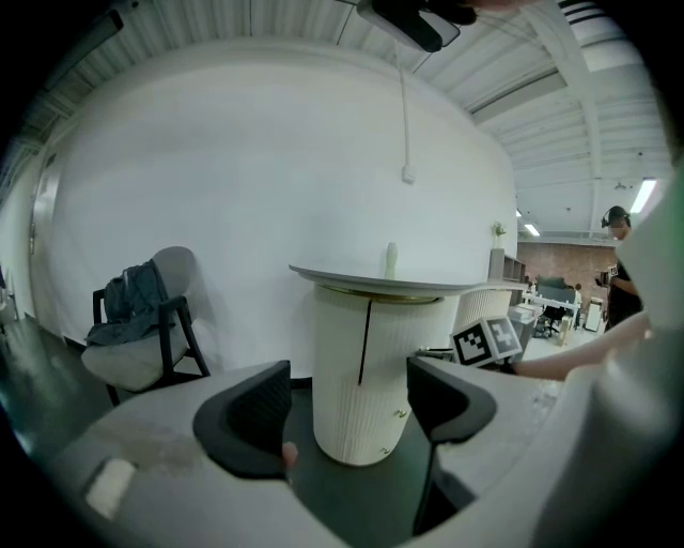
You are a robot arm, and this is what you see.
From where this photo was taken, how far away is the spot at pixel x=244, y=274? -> 65.4 cm.
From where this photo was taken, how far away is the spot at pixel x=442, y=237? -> 98.7 cm.
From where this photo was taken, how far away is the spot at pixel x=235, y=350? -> 67.7 cm.
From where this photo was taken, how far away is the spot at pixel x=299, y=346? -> 77.7 cm.
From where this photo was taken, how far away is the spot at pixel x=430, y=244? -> 95.7 cm.
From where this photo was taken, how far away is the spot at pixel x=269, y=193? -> 64.2 cm.
